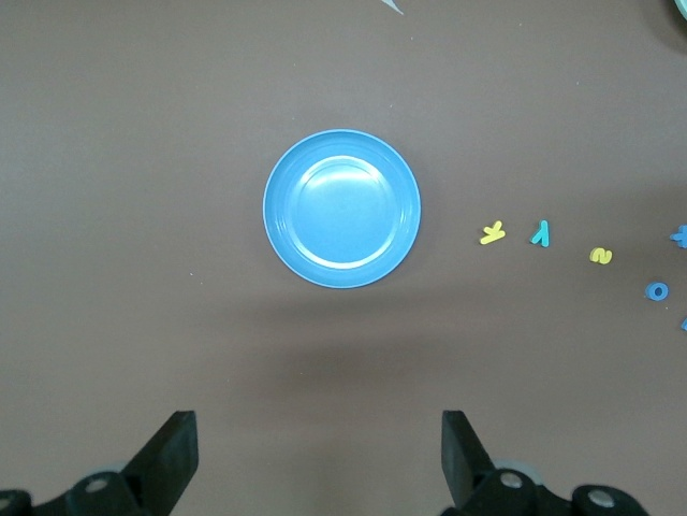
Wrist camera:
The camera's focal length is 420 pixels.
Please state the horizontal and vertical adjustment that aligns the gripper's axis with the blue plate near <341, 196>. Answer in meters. Aligning the claw with the blue plate near <341, 196> in the end effector's frame takes 0.003 m right and 0.115 m up.
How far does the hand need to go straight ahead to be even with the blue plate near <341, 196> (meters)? Along the tool axis, the blue plate near <341, 196> sits beyond the tool tip by 0.383 m.
